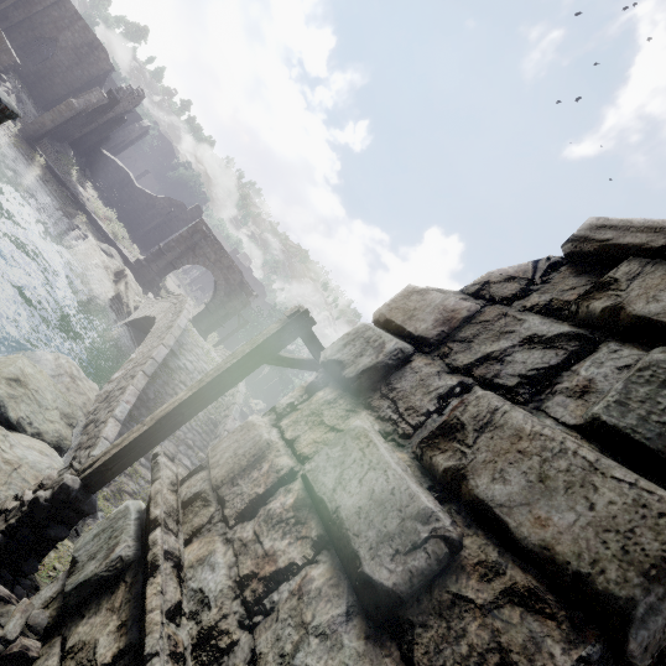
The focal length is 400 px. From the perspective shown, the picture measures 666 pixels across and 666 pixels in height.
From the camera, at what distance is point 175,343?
14.6m

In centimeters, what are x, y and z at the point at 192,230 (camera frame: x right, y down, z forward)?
(-1068, -776, 2912)

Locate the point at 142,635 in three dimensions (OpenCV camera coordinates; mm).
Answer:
(-1076, 1698, 2258)

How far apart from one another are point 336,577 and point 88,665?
65.2 inches

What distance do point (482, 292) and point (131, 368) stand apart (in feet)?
40.0

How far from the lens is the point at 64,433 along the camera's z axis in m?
9.07

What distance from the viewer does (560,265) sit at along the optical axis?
9.77 ft

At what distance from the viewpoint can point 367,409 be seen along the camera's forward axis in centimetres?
283

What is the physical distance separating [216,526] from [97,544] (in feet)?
3.76

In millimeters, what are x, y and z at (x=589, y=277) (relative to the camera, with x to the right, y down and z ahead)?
(1708, -375, 2722)

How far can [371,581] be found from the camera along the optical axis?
6.01ft

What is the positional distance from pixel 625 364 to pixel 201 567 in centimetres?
267

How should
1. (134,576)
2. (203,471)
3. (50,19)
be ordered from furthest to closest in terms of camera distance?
(50,19)
(203,471)
(134,576)

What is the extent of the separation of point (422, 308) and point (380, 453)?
1427 mm

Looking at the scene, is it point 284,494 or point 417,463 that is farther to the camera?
point 284,494

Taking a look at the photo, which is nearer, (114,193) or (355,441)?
(355,441)

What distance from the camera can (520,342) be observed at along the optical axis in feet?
8.49

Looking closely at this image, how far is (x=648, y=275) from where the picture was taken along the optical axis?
2.38 metres

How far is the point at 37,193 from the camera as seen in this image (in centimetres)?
2196

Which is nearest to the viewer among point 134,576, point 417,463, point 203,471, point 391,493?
point 391,493

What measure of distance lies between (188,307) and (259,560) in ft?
48.2

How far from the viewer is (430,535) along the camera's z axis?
1862mm

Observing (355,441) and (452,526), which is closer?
(452,526)
